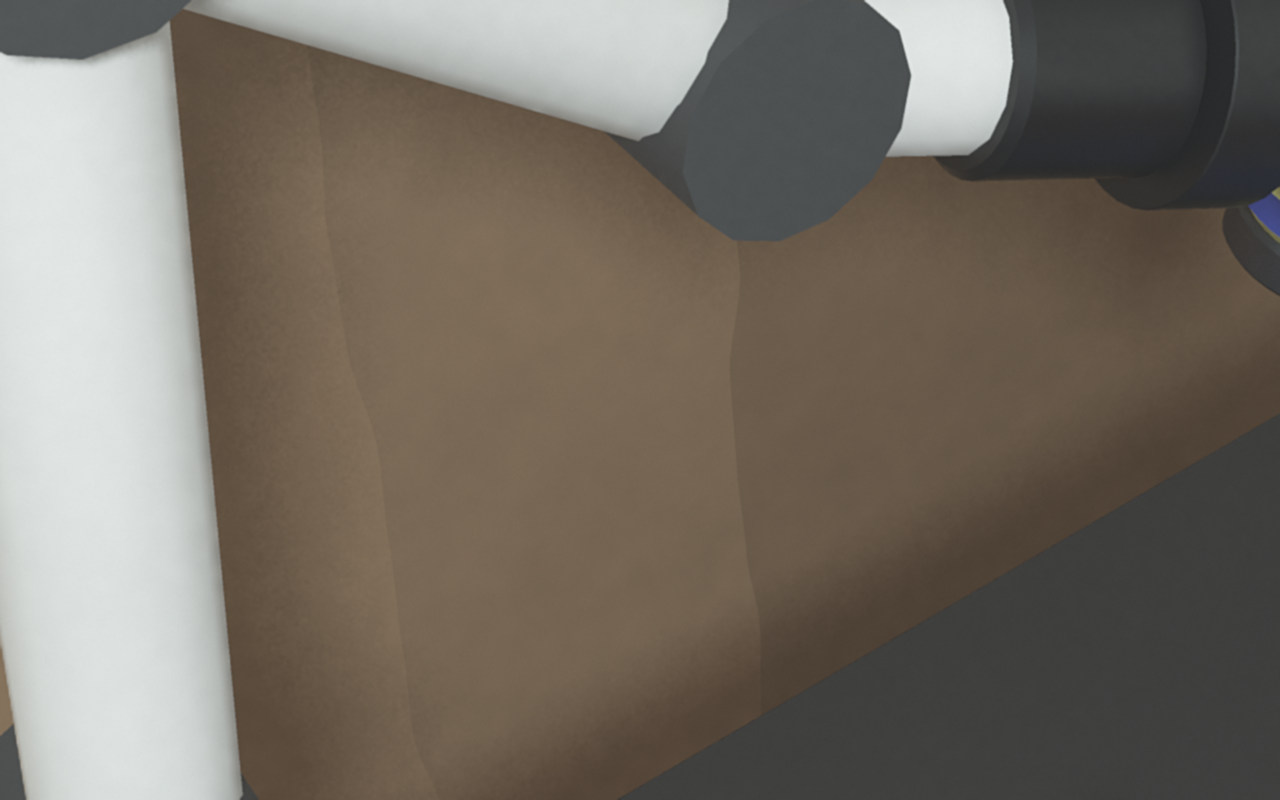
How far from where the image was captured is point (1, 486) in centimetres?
56.9

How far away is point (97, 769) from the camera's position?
0.613 metres

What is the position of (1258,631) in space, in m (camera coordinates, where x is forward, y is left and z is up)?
(0.926, -0.213, -0.080)

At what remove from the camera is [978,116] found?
686 mm

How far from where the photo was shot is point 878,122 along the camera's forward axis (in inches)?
26.26

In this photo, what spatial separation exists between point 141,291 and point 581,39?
120 mm

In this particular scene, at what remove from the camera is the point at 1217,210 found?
4.515ft

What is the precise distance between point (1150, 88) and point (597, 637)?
61.3 centimetres

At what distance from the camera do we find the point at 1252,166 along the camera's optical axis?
0.711m

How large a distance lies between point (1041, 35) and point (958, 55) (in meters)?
0.022

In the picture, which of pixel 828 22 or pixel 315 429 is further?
pixel 315 429

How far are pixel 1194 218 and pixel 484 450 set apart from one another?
42.8 centimetres

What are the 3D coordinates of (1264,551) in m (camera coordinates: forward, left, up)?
(0.956, -0.222, -0.054)

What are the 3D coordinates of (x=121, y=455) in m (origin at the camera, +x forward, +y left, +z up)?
(0.562, 0.108, -0.012)

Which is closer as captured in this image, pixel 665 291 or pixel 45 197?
pixel 45 197

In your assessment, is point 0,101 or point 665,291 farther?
point 665,291

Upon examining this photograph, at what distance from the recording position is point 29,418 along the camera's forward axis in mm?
553

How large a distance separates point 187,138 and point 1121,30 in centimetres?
40.4

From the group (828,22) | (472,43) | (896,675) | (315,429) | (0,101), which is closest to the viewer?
(0,101)

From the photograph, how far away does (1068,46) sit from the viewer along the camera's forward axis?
26.80 inches

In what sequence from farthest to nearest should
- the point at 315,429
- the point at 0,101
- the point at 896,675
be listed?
the point at 315,429 > the point at 896,675 > the point at 0,101

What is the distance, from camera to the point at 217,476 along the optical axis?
1.064m

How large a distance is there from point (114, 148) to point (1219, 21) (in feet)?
1.022
